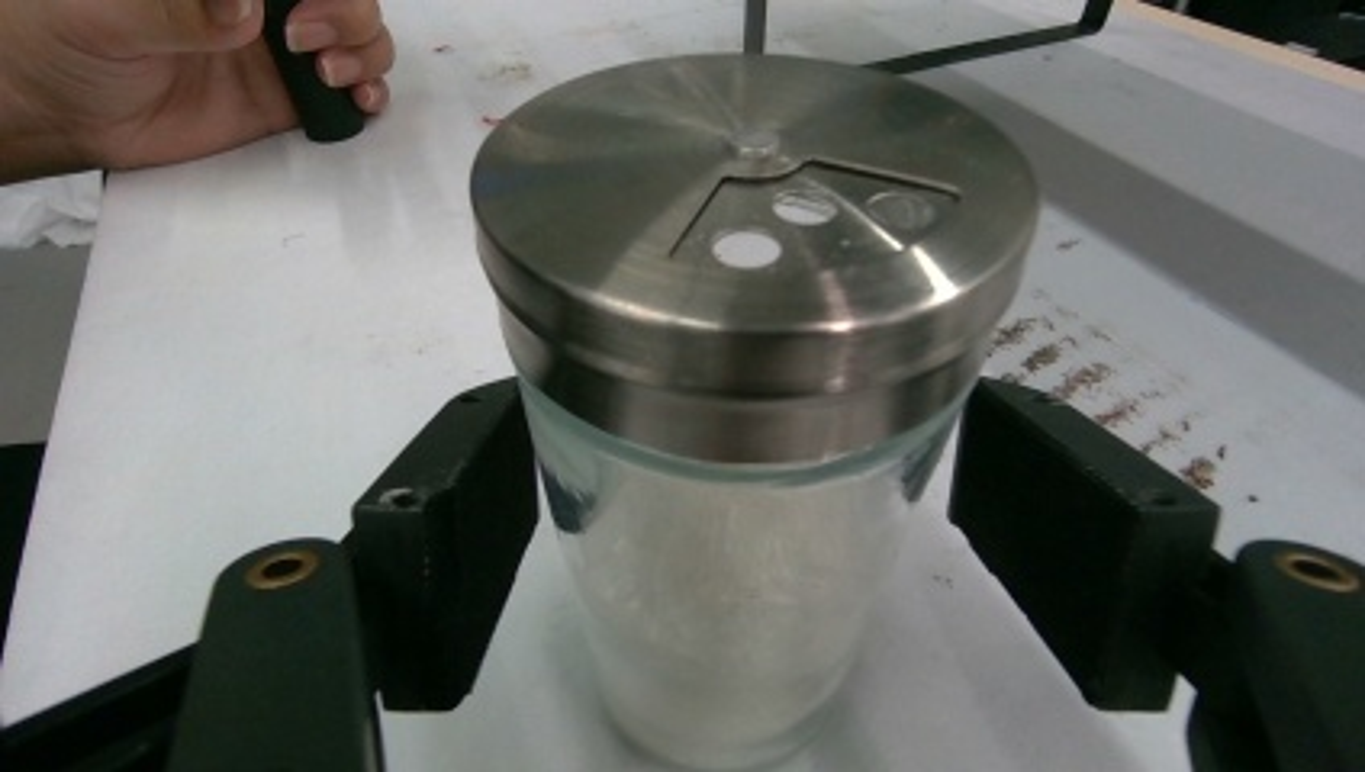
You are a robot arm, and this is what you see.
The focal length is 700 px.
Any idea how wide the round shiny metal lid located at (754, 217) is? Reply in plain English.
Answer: Edge to edge, the round shiny metal lid located at (754, 217) spans 4 centimetres.
